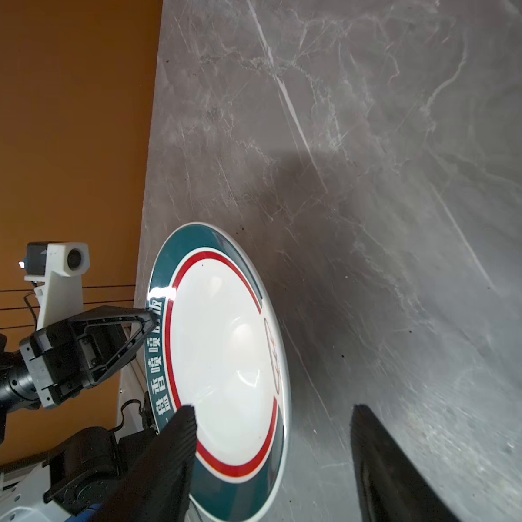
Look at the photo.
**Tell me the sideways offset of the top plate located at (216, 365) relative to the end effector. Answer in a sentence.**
With respect to the gripper tips, the lateral displacement of the top plate is 44 millimetres to the left.

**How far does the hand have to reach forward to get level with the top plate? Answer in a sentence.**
For the fingertips to be even with the top plate, the arm must advance 117 millimetres.

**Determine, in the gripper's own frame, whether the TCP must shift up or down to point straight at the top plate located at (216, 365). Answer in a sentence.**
To aim directly at the top plate located at (216, 365), the end effector must shift, in its own frame, down.

